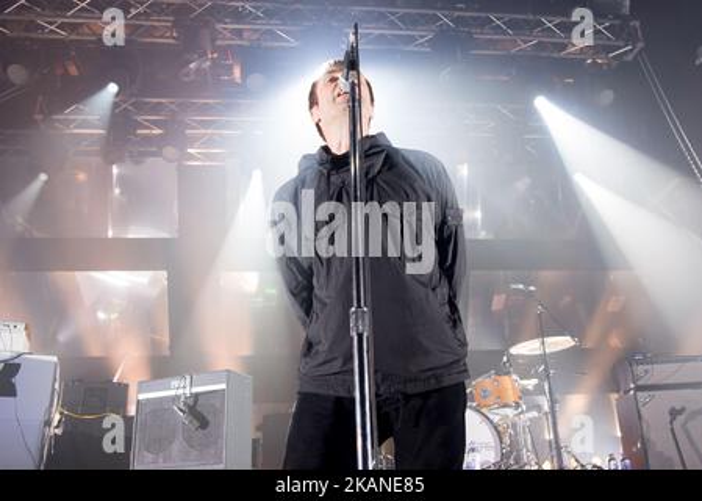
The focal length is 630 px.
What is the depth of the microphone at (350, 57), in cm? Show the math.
Edge pixels: (356, 22), (346, 91)
True size across the line of sight: about 23.4 cm
Apparent size = sqrt((356 - 346)^2 + (91 - 22)^2) = 70 px
Distance from the camera = focal length * true size / apparent size = 630 * 23.4 / 70 = 210.6 cm
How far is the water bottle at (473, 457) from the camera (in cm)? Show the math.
Edge pixels: (473, 446), (472, 469)
True size across the line of sight: about 23.9 cm
Apparent size = sqrt((473 - 472)^2 + (469 - 446)^2) = 23 px
Distance from the camera = focal length * true size / apparent size = 630 * 23.9 / 23 = 654.7 cm
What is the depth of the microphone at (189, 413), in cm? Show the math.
Edge pixels: (186, 396), (204, 430)
True size across the line of sight: about 28.2 cm
Apparent size = sqrt((204 - 186)^2 + (430 - 396)^2) = 38 px
Distance from the camera = focal length * true size / apparent size = 630 * 28.2 / 38 = 467.5 cm
